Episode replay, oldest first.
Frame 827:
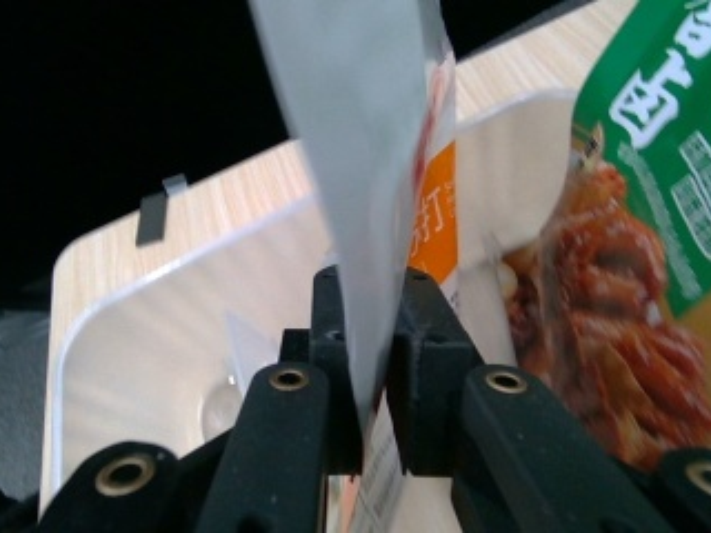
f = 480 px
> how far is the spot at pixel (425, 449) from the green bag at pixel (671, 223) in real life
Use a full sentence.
Measured point to point, the green bag at pixel (671, 223) and the spot at pixel (425, 449) are 0.102 m apart.
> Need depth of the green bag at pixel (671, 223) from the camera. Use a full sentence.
From the viewpoint of this photo, the green bag at pixel (671, 223) is 0.136 m away.
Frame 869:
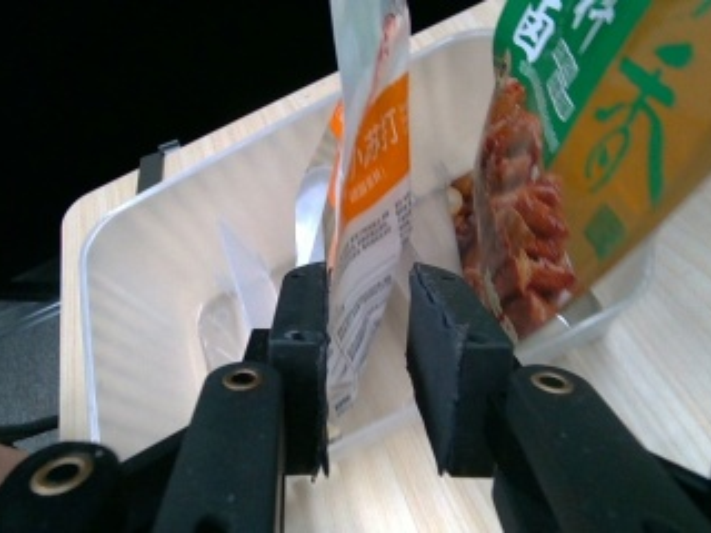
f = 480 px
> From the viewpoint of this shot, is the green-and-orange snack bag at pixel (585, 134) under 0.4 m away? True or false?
True
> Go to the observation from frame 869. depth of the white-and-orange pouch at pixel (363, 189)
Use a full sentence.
Relative to the camera, the white-and-orange pouch at pixel (363, 189) sits at a depth of 0.178 m.
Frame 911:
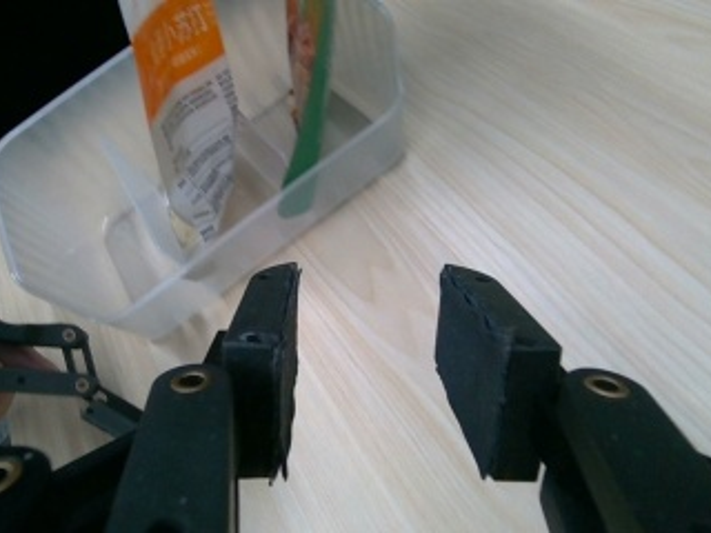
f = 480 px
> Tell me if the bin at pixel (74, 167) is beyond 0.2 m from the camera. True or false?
True
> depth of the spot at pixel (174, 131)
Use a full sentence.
The picture puts the spot at pixel (174, 131) at a depth of 0.239 m.
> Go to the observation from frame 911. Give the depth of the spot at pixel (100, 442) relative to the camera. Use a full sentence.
Looking through the camera, the spot at pixel (100, 442) is about 0.274 m away.
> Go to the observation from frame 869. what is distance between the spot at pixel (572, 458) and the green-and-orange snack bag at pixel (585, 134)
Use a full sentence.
The estimated distance from the green-and-orange snack bag at pixel (585, 134) to the spot at pixel (572, 458) is 0.128 m.
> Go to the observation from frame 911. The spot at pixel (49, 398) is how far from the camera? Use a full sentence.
Measured from the camera, the spot at pixel (49, 398) is 0.299 m away.
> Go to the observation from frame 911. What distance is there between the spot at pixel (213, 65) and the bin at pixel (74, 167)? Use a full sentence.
The Euclidean distance from the spot at pixel (213, 65) to the bin at pixel (74, 167) measures 0.136 m.
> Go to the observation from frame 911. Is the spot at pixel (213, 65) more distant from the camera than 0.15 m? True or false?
True
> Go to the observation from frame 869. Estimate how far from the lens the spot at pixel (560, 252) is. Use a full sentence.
The camera is separated from the spot at pixel (560, 252) by 0.166 m.
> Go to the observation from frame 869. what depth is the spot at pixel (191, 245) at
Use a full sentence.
The distance between the lens and the spot at pixel (191, 245) is 0.270 m.
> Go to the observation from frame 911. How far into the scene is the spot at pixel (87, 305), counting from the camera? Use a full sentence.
The camera sees the spot at pixel (87, 305) at a depth of 0.277 m.
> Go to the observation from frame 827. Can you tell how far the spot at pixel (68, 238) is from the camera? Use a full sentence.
The depth of the spot at pixel (68, 238) is 0.973 m.
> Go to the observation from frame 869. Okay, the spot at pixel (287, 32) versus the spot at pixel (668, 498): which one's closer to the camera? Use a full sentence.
Looking at the spot at pixel (287, 32) and the spot at pixel (668, 498), what sits nearer the lens is the spot at pixel (668, 498).
